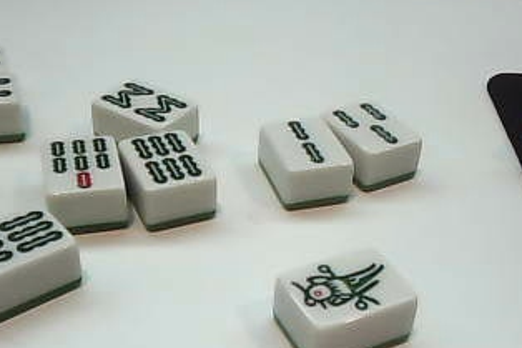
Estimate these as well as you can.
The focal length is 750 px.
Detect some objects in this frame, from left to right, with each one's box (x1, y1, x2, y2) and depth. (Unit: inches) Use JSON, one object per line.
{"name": "white mahjong tile", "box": [42, 135, 130, 233], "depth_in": 12.2}
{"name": "white mahjong tile", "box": [91, 82, 199, 140], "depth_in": 14.3}
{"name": "white mahjong tile", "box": [118, 132, 216, 231], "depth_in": 12.4}
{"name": "white mahjong tile", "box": [258, 118, 354, 210], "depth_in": 13.2}
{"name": "white mahjong tile", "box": [324, 102, 422, 191], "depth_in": 13.7}

